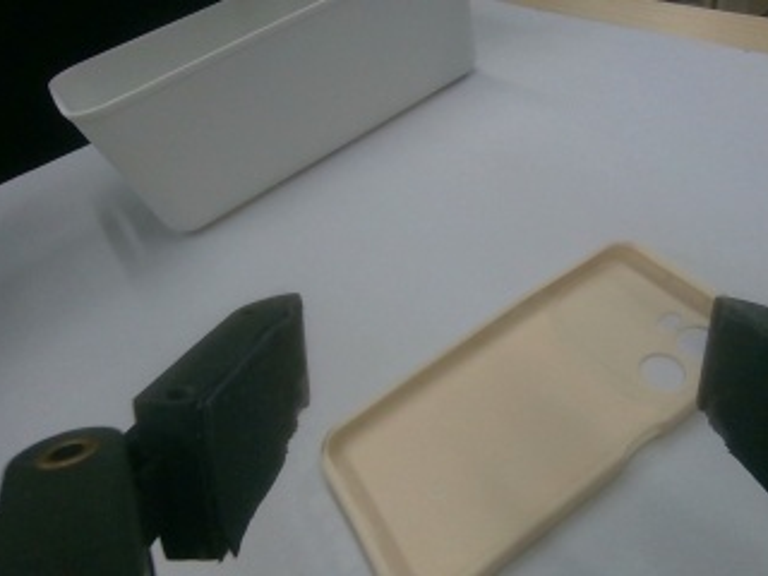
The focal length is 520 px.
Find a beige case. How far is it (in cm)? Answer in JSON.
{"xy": [476, 454], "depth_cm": 20.0}
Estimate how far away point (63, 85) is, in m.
0.317
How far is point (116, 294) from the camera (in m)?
0.317
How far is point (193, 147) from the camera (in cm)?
30.9
